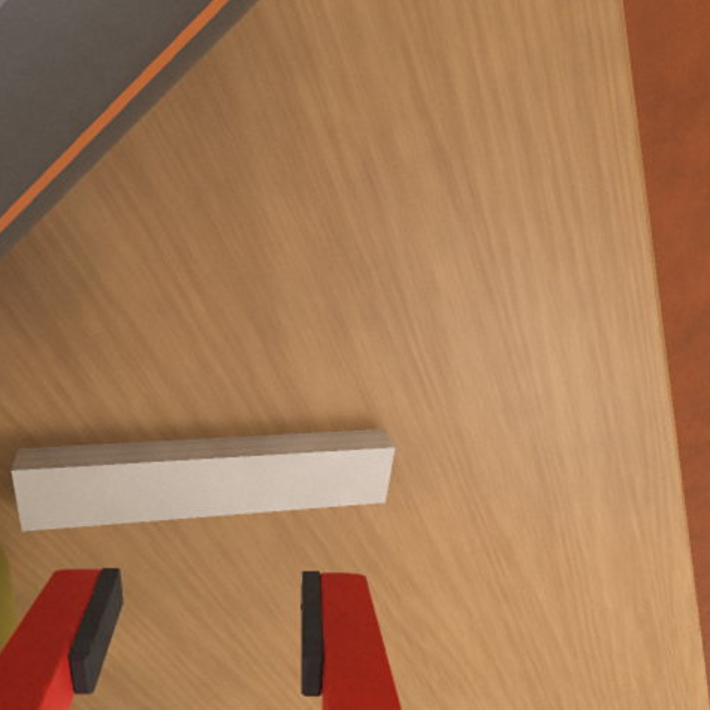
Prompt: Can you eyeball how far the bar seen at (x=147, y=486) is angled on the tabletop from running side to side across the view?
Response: Approximately 7 degrees

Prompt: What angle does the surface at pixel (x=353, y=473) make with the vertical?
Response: Approximately 90 degrees

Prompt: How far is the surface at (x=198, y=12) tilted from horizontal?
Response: Approximately 59 degrees

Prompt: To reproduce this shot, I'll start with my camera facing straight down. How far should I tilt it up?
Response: Approximately 33 degrees

